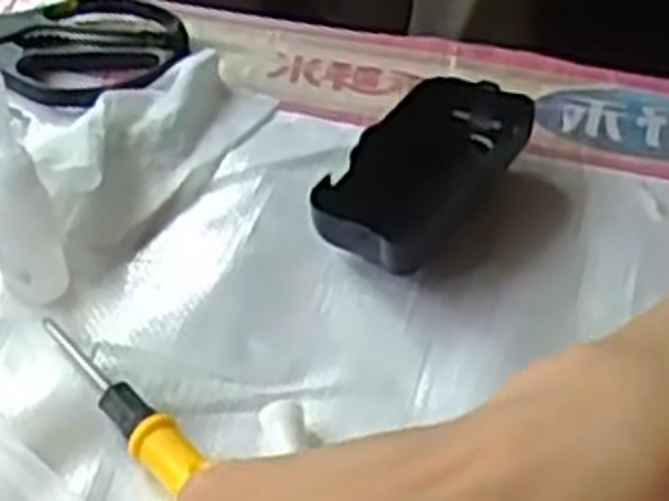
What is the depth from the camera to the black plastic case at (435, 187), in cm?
48.5
